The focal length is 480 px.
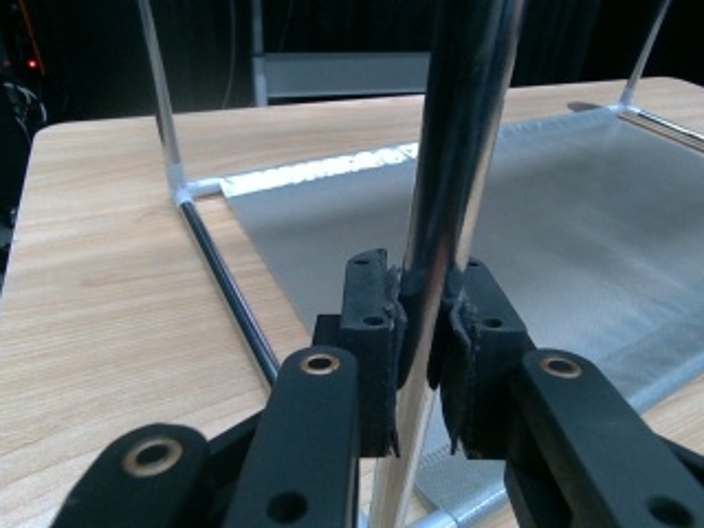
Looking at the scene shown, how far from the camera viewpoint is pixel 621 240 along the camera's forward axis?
0.318 metres

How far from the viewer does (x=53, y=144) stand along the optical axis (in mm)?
384

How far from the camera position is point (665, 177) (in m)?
0.406

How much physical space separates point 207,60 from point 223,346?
1.679 m

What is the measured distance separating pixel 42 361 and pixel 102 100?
1661mm

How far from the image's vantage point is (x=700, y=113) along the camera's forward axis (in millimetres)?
556

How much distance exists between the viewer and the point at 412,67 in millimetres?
1770

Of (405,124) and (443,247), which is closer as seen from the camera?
(443,247)

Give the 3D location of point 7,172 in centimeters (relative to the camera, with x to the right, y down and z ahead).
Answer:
(-86.9, -23.1, 122.3)

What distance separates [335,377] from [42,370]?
0.634ft

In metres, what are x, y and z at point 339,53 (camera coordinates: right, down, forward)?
(-0.042, -0.743, 1.688)

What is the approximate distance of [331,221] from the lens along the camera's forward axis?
1.039 feet

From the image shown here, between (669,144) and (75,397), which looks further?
(669,144)

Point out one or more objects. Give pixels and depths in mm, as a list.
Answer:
- upright post [449,166]: 73 mm

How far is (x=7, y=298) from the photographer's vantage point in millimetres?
244

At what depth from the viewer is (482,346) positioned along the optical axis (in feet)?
0.248

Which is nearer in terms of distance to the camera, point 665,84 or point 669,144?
point 669,144

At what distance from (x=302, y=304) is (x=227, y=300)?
1.52 inches
